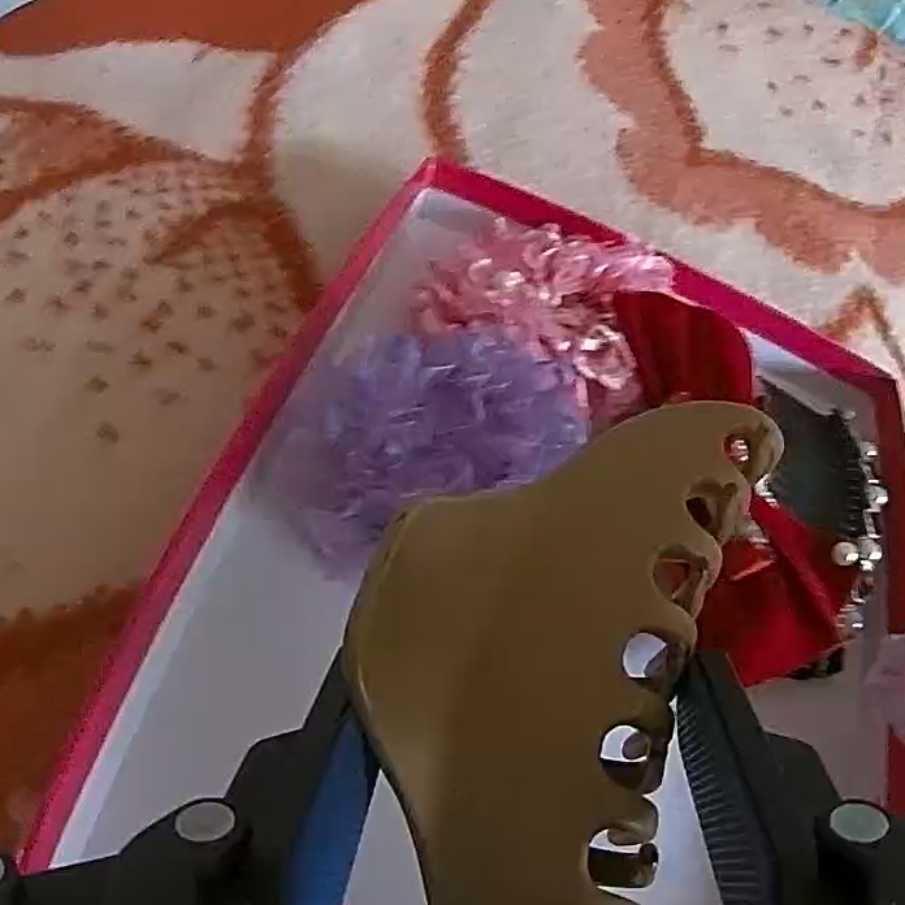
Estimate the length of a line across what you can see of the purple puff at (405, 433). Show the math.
Actual size ≈ 8.2 cm
Endpoints: (284, 496), (551, 359)
Size in pixels = √((551 - 284)² + (496 - 359)²) = 300 px
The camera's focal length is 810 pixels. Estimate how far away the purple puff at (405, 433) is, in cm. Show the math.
Depth = focal length · actual size / size in pixels = 810 · 8.2 / 300 = 22.1 cm
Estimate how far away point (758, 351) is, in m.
0.31
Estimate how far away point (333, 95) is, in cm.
33.3
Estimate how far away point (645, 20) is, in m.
0.43
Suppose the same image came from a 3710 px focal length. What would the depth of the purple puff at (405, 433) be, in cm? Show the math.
Depth = focal length · actual size / size in pixels = 3710 · 8.2 / 300 = 101.4 cm
